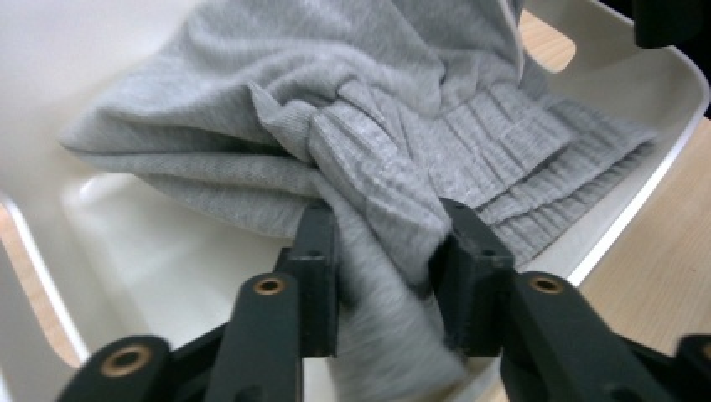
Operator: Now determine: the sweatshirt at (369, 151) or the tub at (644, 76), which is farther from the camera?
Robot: The tub
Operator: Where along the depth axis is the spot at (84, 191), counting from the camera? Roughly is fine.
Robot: 18 centimeters
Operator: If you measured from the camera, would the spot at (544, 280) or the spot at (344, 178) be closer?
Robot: The spot at (544, 280)
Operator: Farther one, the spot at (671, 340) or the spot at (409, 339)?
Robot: The spot at (671, 340)
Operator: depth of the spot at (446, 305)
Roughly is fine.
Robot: 9 centimeters
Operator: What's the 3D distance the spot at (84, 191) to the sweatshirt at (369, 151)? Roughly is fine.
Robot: 17 centimeters
